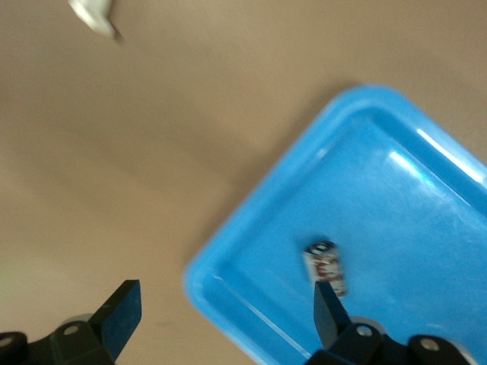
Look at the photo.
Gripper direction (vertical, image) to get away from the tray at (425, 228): down.
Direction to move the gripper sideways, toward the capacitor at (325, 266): right.
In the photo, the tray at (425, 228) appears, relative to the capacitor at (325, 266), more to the right.
